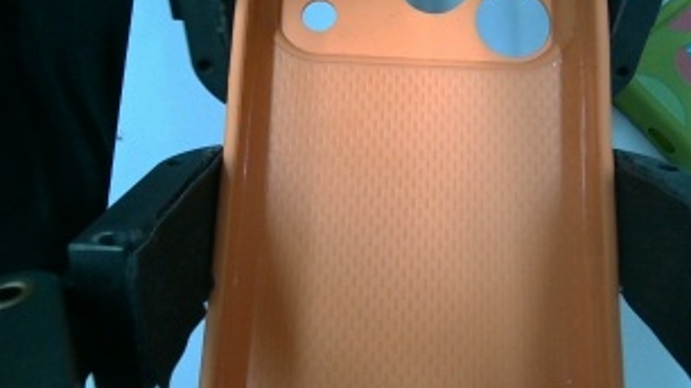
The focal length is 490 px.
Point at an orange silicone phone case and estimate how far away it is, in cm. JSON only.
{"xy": [414, 262], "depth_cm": 8.6}
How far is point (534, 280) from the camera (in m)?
0.086
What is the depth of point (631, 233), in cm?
8.0
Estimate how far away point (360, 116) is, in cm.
9.3
